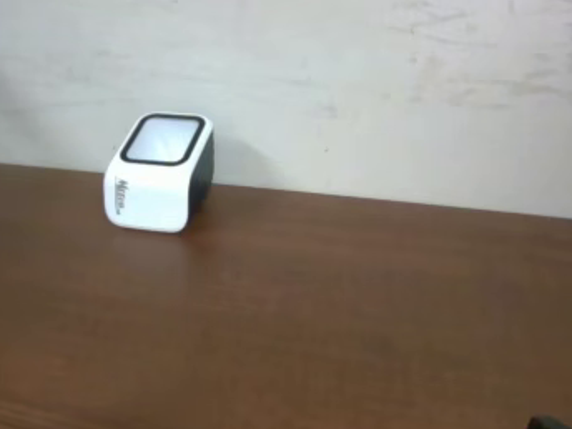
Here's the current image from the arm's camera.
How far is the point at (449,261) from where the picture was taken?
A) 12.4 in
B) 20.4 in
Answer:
B
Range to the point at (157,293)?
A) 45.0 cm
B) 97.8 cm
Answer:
A
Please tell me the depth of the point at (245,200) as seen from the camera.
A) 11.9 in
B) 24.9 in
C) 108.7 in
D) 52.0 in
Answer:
B
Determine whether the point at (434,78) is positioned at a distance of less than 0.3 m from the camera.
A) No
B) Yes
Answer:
A
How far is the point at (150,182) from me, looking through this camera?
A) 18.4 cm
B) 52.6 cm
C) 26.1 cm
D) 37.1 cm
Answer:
B
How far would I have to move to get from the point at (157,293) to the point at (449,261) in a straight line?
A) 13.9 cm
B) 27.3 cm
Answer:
B
